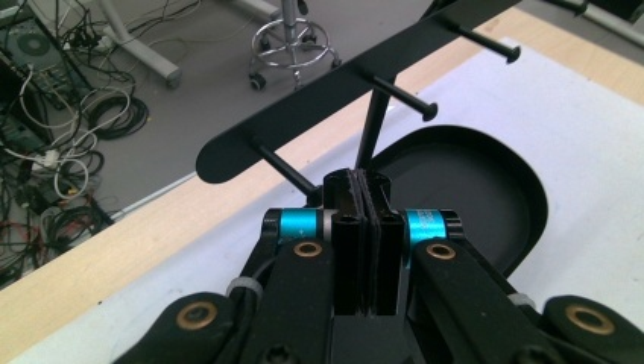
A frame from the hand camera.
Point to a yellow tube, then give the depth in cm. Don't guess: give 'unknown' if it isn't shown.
unknown

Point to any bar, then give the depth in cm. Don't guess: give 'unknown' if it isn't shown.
(342,84), 15.5 centimetres

